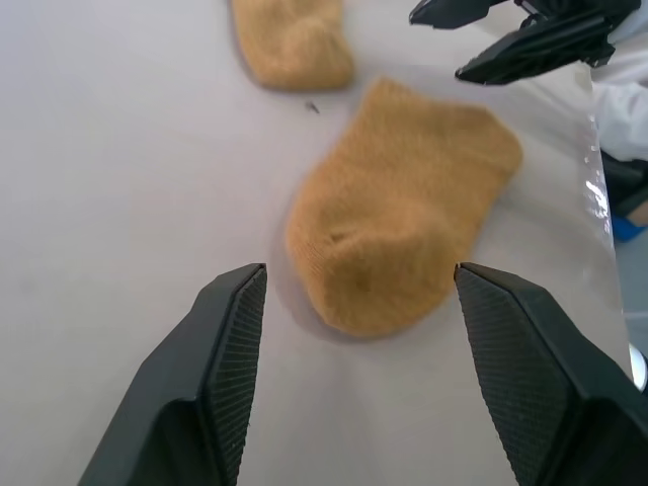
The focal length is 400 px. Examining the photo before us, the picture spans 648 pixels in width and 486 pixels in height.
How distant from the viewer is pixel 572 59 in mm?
202

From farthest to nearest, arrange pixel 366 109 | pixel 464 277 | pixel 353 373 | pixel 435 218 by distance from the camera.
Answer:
1. pixel 366 109
2. pixel 435 218
3. pixel 353 373
4. pixel 464 277

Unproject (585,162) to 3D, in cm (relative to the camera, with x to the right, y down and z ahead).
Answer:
(17.9, -5.8, 27.2)

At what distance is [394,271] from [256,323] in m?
0.064

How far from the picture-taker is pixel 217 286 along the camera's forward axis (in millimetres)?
87

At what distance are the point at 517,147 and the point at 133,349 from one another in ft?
0.761

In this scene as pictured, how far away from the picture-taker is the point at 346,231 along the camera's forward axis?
0.154 metres

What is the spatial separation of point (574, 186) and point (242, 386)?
0.250 meters

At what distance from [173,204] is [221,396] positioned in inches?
3.84

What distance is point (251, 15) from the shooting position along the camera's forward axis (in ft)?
0.781

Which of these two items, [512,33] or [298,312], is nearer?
[298,312]

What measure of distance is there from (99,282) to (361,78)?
199 mm

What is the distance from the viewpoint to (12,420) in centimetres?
9.0

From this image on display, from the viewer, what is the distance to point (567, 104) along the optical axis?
0.333 meters

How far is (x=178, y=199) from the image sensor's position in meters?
0.146

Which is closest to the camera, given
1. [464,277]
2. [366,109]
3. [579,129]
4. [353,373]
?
[464,277]

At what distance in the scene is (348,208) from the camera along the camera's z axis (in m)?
0.164

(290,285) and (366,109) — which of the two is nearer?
(290,285)

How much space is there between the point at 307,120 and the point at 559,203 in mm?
151

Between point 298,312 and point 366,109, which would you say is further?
point 366,109

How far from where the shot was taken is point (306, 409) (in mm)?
110

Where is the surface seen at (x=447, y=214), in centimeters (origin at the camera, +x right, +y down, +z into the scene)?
(5.6, -1.5, 18.3)

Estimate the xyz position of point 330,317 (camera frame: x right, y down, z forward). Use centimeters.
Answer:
(0.2, 2.3, 13.1)
